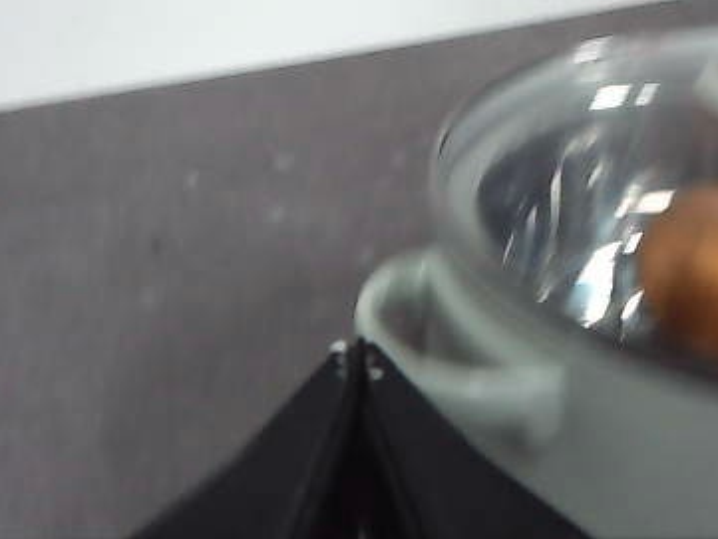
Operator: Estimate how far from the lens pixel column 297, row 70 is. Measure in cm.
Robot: 76.7 centimeters.
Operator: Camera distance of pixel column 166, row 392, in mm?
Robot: 436 millimeters.
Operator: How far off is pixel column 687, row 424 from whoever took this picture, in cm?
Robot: 22.2 centimeters.
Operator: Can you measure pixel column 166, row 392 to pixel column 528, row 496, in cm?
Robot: 36.5 centimeters.
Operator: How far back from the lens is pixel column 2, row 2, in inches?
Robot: 27.7 inches.
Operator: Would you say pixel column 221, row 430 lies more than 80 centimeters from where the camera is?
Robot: No.
